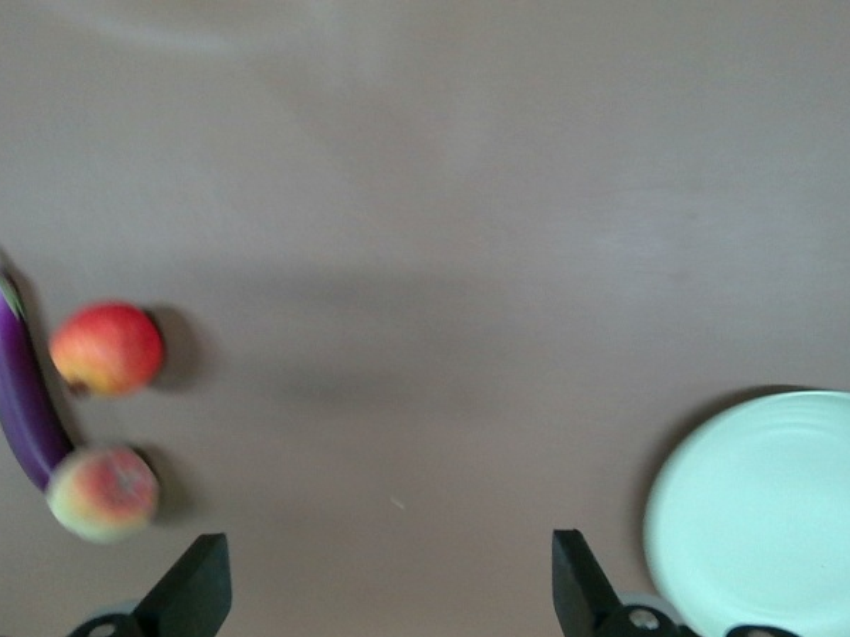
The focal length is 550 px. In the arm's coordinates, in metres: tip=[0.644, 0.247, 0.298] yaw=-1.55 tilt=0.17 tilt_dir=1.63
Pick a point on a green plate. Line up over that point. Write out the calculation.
Green plate: at (765, 511)
Going straight down, the gripper lands at: (474, 370)
Error right in the picture ≈ 0.231 m
Error up in the picture ≈ -0.110 m
Picture right, in the arm's axes = (cos(yaw), sin(yaw)) = (cos(-1.55), sin(-1.55)) = (0.021, -1.000)
Picture up, in the arm's axes = (-sin(yaw), cos(yaw)) = (1.000, 0.021)
Move = error right × picture right + error up × picture up = 0.231 × (0.021, -1.000) + (-0.110) × (1.000, 0.021) = (-0.105, -0.233) m
Goal = tip + move = (0.644, 0.247) + (-0.105, -0.233) = (0.539, 0.014) m
Length of the move = √((-0.105)² + (-0.233)²) = 0.256 m
Lined up before moving (within 0.02 m)? 0.256 ≥ 0.02, so no
